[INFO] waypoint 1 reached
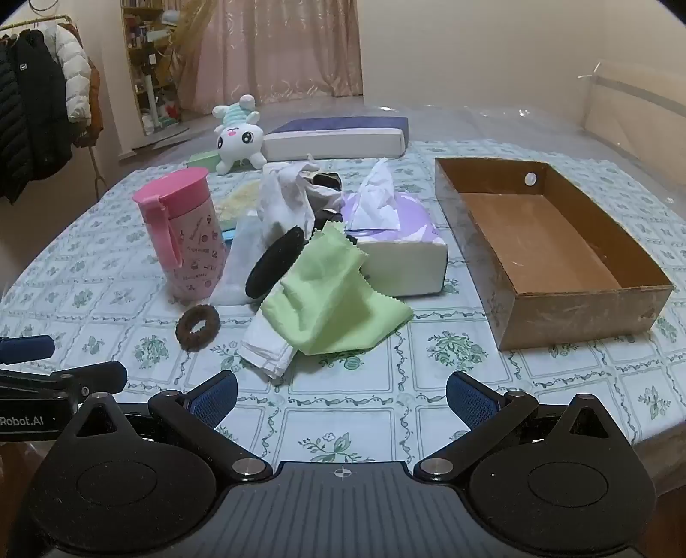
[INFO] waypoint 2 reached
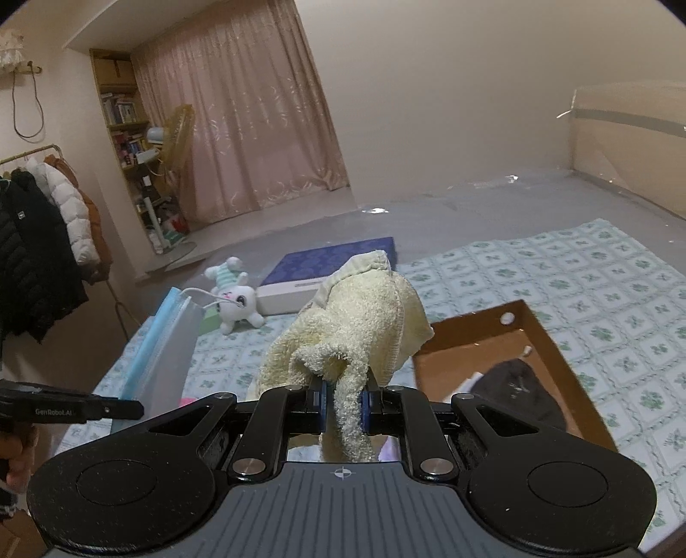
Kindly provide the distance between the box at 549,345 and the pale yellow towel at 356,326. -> It comes to 404mm.
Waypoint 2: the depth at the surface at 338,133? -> Estimated at 1342mm.
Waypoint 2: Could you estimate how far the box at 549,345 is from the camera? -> Approximately 399mm.
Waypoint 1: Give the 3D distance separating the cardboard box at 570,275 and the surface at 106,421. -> They're about 430mm apart.
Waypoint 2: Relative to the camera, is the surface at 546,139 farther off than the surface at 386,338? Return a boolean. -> true
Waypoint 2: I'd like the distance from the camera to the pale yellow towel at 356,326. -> Its depth is about 135mm.
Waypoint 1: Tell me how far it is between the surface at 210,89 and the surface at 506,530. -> Looks like 2587mm.
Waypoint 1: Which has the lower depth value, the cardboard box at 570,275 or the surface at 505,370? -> The surface at 505,370 is closer.
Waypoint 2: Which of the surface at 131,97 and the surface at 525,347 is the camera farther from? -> The surface at 131,97 is deeper.
